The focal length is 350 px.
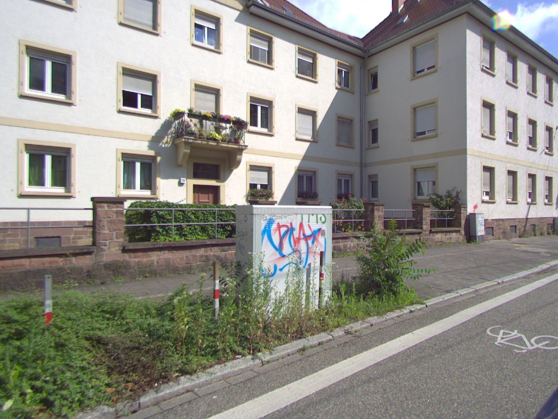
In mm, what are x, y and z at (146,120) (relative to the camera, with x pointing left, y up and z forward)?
(4943, 3184, 13317)

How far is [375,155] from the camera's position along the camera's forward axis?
19.5 meters

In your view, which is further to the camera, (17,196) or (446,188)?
(446,188)

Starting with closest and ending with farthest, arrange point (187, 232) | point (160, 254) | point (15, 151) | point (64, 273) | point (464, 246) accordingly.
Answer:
point (64, 273), point (160, 254), point (187, 232), point (15, 151), point (464, 246)

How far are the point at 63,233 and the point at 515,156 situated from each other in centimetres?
2072

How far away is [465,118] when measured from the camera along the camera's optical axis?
15309 millimetres

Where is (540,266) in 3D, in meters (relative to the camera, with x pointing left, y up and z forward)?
(-7.26, -1.53, 9.50)

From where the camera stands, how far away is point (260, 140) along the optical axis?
1613 centimetres

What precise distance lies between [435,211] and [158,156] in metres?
12.6

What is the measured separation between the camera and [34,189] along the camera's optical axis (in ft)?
37.9

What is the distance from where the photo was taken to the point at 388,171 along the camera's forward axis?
18.8 meters

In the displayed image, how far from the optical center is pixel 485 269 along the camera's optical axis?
28.7ft

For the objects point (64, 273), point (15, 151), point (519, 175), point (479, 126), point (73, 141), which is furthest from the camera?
point (519, 175)

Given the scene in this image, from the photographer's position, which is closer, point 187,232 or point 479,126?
point 187,232

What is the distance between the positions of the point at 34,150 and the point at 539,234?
24088 mm

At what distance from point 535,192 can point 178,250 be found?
68.9ft

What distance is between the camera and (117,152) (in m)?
12.8

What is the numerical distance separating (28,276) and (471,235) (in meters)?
15.6

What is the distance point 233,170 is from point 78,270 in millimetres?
9213

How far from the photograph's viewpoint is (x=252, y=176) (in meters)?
16.1

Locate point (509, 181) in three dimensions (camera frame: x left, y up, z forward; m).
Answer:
(-11.75, 1.38, 17.47)

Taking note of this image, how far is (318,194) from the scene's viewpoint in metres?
18.0
